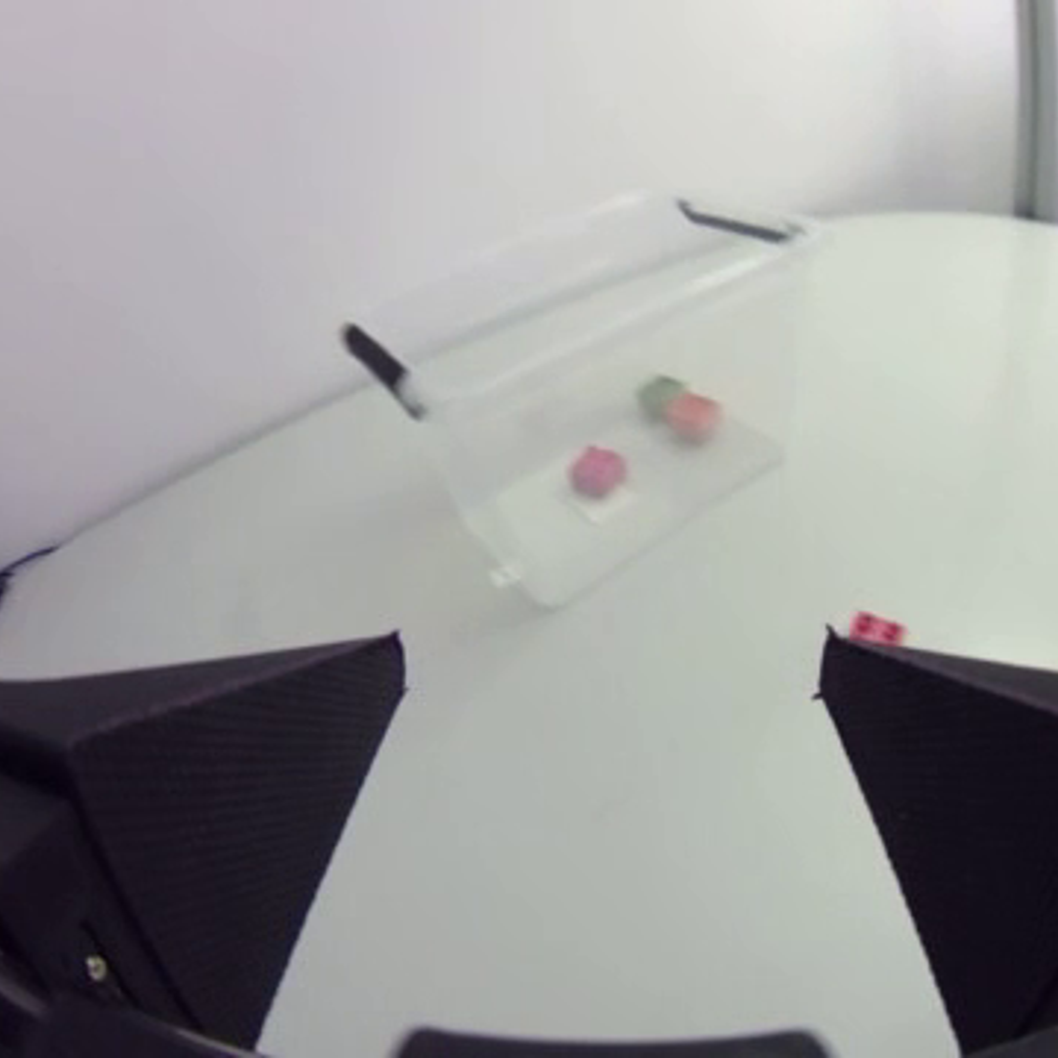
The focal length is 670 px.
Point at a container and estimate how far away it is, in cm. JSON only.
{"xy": [648, 318], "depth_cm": 32.7}
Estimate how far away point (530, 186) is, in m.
0.697
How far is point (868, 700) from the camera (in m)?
0.090
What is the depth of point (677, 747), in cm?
33.1
